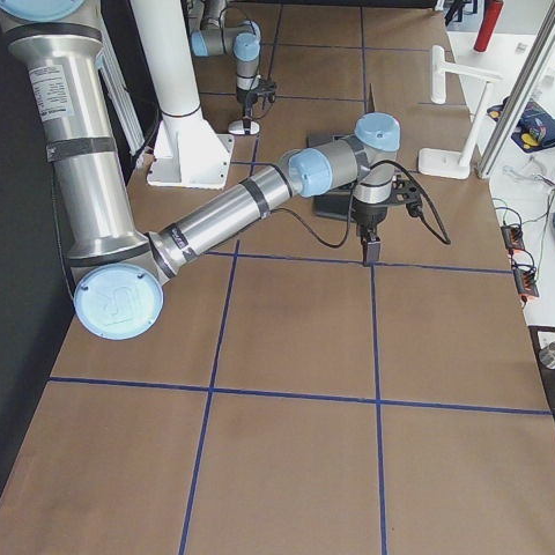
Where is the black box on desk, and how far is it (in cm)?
(554, 355), 108.2 cm
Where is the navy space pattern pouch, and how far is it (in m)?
(534, 128), 1.723 m
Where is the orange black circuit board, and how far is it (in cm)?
(512, 235), 138.1 cm
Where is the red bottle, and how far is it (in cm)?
(490, 19), 200.2 cm
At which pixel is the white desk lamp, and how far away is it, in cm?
(429, 161), 145.8 cm
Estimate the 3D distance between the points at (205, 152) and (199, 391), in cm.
75.9
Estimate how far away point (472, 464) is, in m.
0.929
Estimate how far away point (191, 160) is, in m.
1.396
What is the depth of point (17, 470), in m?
0.924
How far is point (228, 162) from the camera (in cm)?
147.2
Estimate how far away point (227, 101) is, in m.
1.690
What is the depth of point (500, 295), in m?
1.176
